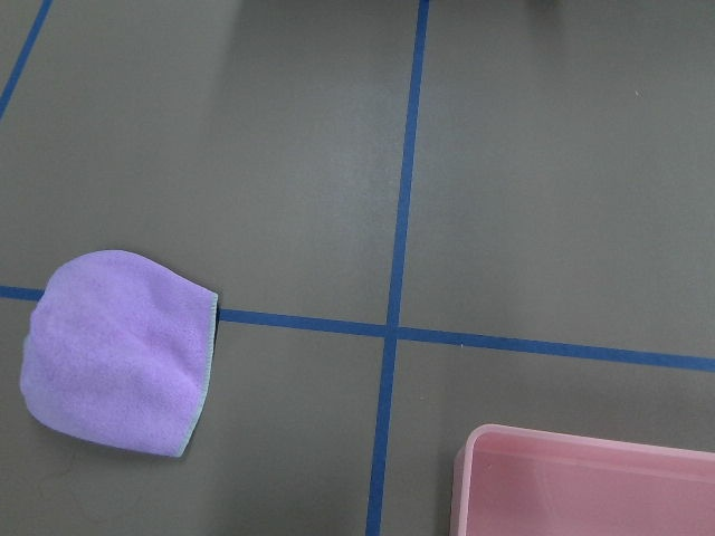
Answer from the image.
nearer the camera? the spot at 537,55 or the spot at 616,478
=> The spot at 616,478, it seems.
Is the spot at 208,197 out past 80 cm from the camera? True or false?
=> false
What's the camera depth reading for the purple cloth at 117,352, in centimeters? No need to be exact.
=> It's 38 cm away.
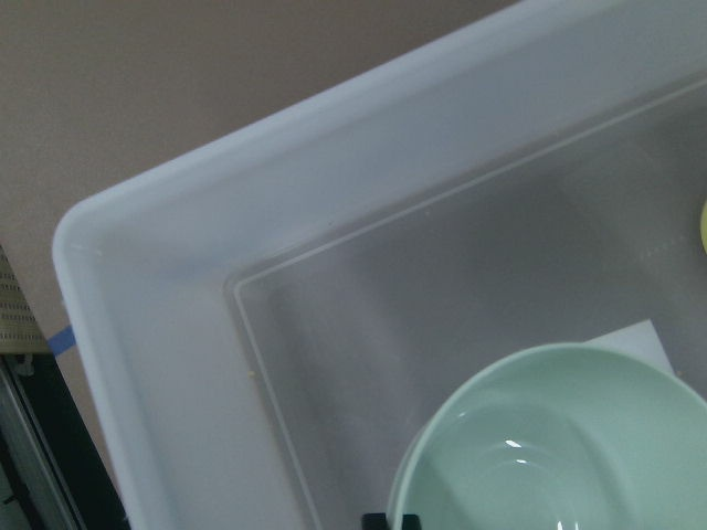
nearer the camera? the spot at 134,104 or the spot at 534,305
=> The spot at 534,305, it seems.
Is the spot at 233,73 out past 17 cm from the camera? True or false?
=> true
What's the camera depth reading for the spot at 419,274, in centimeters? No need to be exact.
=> It's 23 cm away.
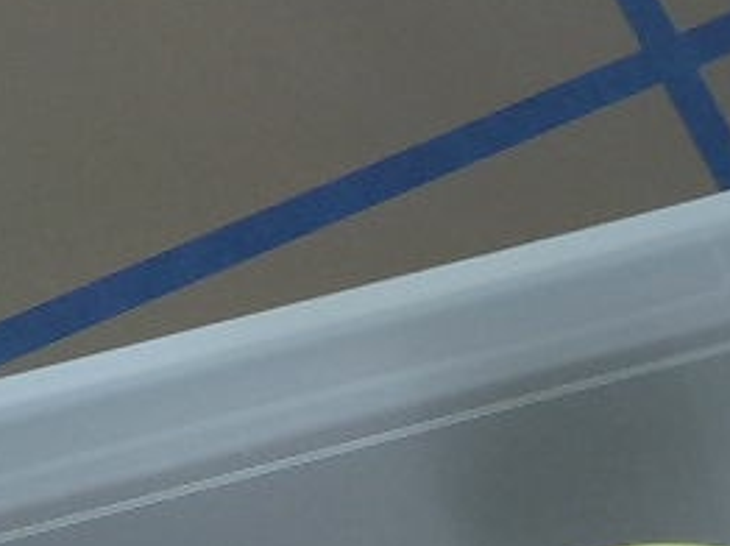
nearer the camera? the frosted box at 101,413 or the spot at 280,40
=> The frosted box at 101,413, it seems.
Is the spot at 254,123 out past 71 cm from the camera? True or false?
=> false
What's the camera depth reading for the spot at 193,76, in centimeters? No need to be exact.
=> It's 32 cm away.
